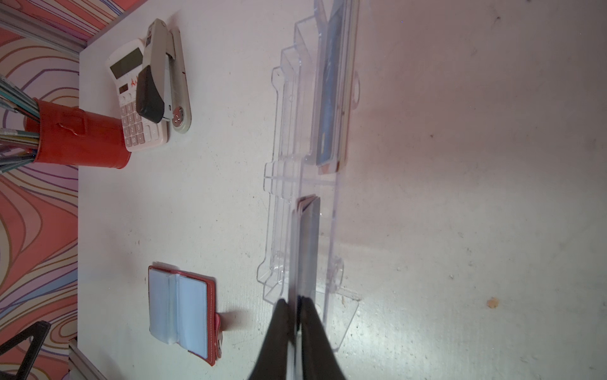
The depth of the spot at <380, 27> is 0.189 meters.
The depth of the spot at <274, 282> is 0.246 meters.
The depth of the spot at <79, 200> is 0.532 meters.
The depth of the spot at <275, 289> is 0.245 meters.
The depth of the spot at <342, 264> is 0.205 meters.
